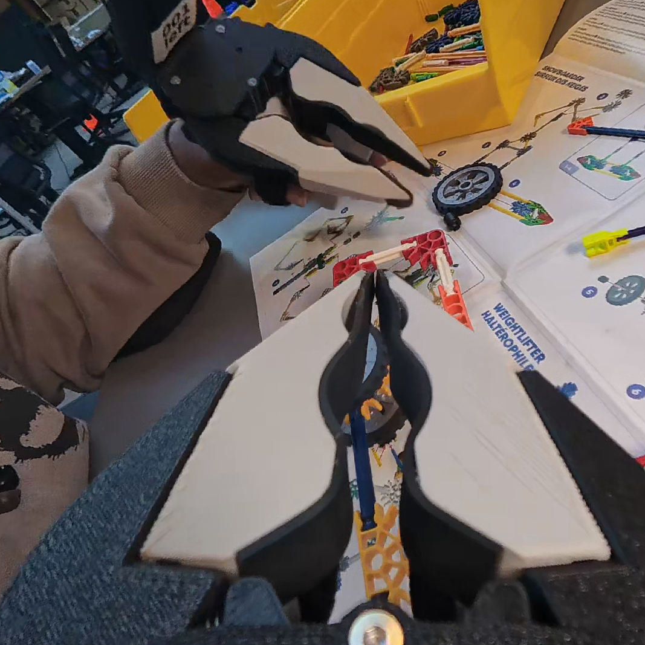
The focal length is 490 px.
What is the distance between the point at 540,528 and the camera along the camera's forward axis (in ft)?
0.208

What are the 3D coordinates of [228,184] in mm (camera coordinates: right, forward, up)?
(-64, 365, 100)

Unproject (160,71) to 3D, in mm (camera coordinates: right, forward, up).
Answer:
(-89, 294, 143)

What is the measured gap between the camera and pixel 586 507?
0.065m

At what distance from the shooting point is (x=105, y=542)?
0.226 ft

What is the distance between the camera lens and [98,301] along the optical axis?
0.413 m

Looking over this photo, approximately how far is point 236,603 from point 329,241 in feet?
1.045

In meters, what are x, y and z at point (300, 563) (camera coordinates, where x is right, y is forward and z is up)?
(-0.003, 0.070, -0.034)

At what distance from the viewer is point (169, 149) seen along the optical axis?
0.353 metres

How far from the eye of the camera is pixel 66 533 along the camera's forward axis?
0.071 meters

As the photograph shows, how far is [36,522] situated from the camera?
11.53 inches

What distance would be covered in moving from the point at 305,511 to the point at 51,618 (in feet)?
0.103

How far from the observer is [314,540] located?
0.070 meters

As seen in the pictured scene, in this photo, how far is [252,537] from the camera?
0.220 feet
